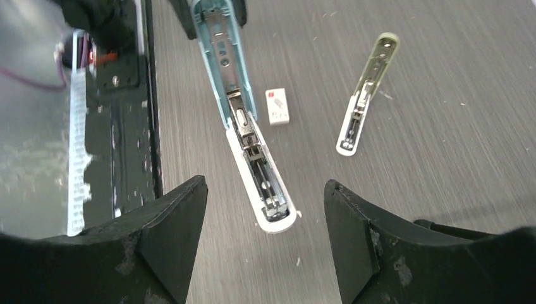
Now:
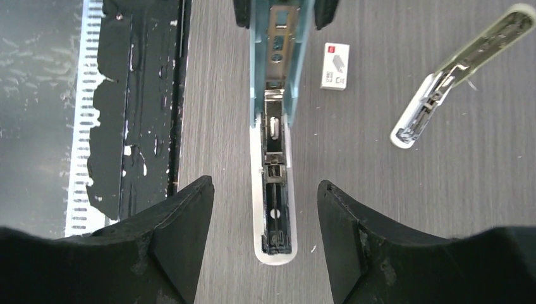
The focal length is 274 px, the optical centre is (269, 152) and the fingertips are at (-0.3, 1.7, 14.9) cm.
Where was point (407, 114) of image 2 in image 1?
[344, 128]
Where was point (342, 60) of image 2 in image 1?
[280, 100]
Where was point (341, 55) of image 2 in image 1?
[279, 97]
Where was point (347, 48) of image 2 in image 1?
[283, 90]
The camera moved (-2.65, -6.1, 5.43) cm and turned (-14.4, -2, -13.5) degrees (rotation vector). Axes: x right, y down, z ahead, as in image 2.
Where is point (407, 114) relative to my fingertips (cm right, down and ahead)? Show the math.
In image 1: (344, 128)
Lens distortion: small
With the camera's turn undone = (344, 128) rotated by (14.4, 2, 13.5) degrees = (370, 77)
Shift in x = 370 - 407 = -37 px
Pixels from centre = 370 - 269 = 101 px
Depth = (focal length · move right - pixels from centre · move ahead) / shift = (274 · (-2.65) - 101 · 5.43) / (-37) = (-726.1 - 548.43) / (-37) = -1274.53 / (-37) = 34.4 cm
Right of the camera ≈ 17.5 cm
Down from the camera ≈ -4.9 cm
Offset = (right, down, depth) - fingertips = (17.5, -4.9, 34.4) - (-0.3, 1.7, 14.9) = (17.8, -6.6, 19.5) cm
Between the fingers? no
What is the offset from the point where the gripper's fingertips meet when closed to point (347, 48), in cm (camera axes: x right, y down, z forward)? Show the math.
In image 1: (283, 90)
Lens distortion: small
With the camera's turn undone = (283, 90) rotated by (14.4, 2, 13.5) degrees = (318, 19)
Shift in x = 318 - 347 = -29 px
Pixels from centre = 318 - 269 = 49 px
Depth = (focal length · move right - pixels from centre · move ahead) / shift = (274 · (-2.65) - 49 · 5.43) / (-29) = (-726.1 - 266.07) / (-29) = -992.17 / (-29) = 34.2 cm
Right of the camera = (x - centre x) · depth / focal length = (347 - 269) · 34.2 / 274 = 9.7 cm
Down from the camera = (y - centre y) · depth / focal length = (48 - 152) · 34.2 / 274 = -13.0 cm
Offset = (right, down, depth) - fingertips = (9.7, -13.0, 34.2) - (-0.3, 1.7, 14.9) = (10.0, -14.7, 19.3) cm
Between the fingers? no
